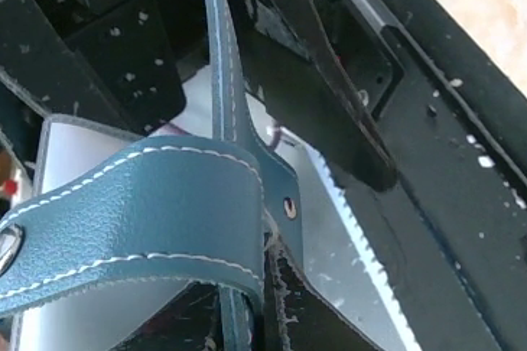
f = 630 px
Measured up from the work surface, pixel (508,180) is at 0 millimetres.
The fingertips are 217 millimetres off the work surface.
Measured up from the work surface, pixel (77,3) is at 253 millimetres.
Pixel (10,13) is 273 millimetres above the work surface.
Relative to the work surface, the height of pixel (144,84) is 227 millimetres.
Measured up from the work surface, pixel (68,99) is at 258 millimetres.
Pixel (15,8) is 273 millimetres above the work surface.
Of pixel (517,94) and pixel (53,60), pixel (53,60) is higher.
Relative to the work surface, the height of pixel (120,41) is 239 millimetres.
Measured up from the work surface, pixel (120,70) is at 237 millimetres.
